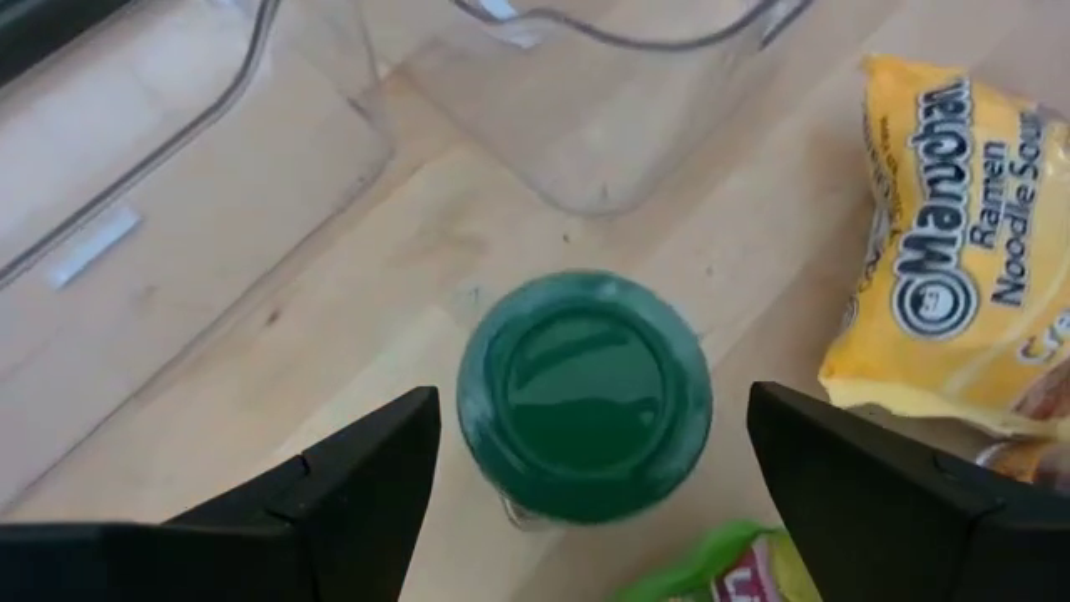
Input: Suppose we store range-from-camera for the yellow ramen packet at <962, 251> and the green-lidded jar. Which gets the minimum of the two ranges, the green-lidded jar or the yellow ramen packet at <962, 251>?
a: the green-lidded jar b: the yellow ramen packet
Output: a: the green-lidded jar
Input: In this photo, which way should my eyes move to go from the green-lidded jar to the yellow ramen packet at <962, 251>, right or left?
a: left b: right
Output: b: right
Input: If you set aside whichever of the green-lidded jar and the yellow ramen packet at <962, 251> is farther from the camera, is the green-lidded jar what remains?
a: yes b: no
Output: a: yes
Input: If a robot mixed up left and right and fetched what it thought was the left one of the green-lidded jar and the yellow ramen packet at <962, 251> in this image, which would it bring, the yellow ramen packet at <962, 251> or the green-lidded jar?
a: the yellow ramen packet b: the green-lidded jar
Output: a: the yellow ramen packet
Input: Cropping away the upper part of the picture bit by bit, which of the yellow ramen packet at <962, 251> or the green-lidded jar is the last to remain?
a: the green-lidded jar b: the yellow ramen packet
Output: a: the green-lidded jar
